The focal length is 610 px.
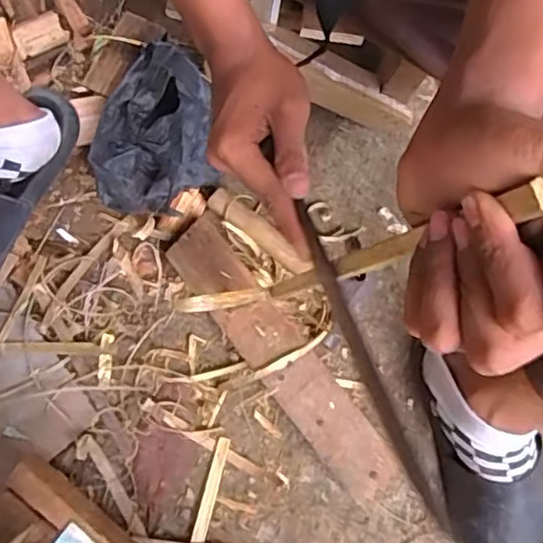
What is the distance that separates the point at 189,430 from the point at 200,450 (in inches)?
0.90

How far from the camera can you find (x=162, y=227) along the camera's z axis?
70.3 cm

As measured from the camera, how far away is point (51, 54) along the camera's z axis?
0.727 meters

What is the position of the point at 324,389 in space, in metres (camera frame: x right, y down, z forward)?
(0.051, 0.114, 0.672)

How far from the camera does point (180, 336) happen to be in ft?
2.317

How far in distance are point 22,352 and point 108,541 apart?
0.719ft

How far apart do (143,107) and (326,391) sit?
14.00 inches

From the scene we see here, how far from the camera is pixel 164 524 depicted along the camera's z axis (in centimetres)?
67.6

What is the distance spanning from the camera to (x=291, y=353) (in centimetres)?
66.7

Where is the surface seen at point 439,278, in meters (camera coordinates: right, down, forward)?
(0.065, 0.000, 0.249)

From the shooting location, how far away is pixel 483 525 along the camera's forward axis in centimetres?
66.8

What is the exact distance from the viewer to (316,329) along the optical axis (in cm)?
71.5

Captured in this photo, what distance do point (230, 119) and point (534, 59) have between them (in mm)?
197

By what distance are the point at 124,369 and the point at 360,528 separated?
29.7cm

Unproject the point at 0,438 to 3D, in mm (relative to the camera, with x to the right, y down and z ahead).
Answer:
(-281, 165, 648)

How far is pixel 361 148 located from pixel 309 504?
40.4cm

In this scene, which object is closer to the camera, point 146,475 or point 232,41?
point 232,41

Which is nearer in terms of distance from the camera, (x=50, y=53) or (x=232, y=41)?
(x=232, y=41)

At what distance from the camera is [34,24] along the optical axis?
2.417 feet

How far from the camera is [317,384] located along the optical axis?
0.672m
